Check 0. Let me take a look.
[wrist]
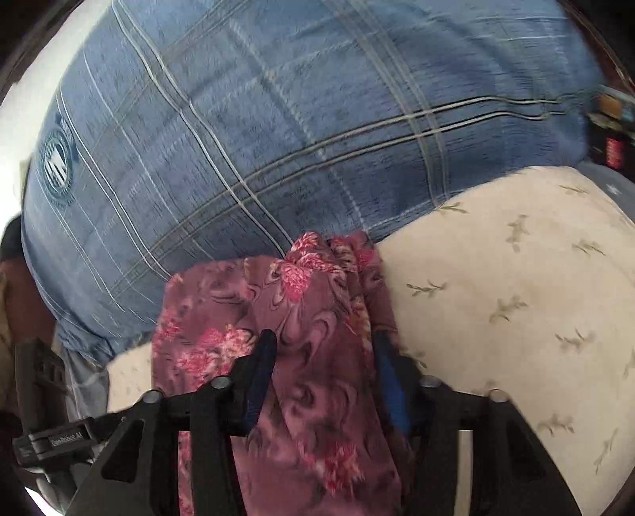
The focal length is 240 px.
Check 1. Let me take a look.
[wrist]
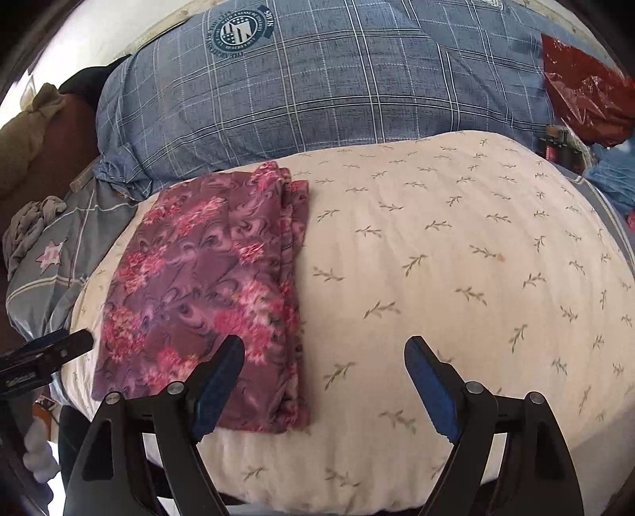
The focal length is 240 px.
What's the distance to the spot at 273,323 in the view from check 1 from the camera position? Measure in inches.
5.8 inches
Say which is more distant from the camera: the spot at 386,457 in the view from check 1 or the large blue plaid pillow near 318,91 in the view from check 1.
the large blue plaid pillow near 318,91 in the view from check 1
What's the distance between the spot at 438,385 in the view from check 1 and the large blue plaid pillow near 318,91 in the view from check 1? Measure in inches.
18.2 inches
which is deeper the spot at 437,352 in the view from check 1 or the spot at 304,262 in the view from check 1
the spot at 304,262 in the view from check 1
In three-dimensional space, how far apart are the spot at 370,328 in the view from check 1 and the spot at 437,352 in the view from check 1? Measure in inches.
2.0 inches
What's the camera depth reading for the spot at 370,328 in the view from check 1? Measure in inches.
6.5 inches
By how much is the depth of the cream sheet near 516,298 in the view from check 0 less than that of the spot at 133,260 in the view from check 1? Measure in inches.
4.2 inches
